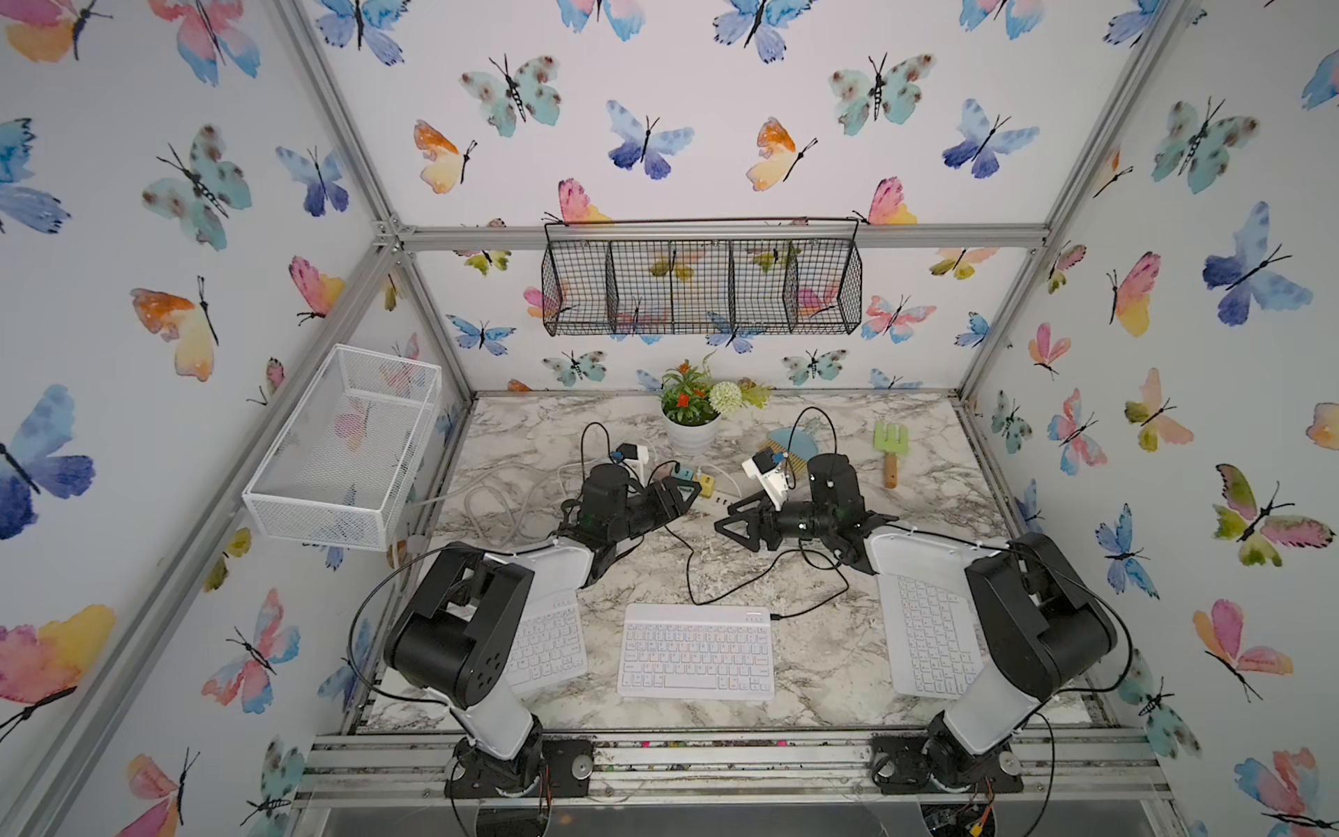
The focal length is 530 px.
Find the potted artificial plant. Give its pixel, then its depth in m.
(692, 406), 1.006 m
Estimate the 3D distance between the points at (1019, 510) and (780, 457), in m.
0.630
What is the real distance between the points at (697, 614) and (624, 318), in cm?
62.4
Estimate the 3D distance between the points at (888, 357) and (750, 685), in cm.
76.5
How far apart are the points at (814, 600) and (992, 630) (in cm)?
43.8
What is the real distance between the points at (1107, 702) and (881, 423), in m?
0.621
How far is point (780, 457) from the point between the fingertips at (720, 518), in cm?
14.8
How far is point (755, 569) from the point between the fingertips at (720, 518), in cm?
16.0
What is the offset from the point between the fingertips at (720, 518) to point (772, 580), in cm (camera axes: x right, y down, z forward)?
9.7, 12.3, 8.2
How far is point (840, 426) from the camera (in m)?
1.178
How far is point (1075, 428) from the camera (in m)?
0.923
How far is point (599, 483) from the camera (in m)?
0.726
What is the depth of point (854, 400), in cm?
122.7
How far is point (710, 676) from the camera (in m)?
0.836
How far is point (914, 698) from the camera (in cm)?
82.0
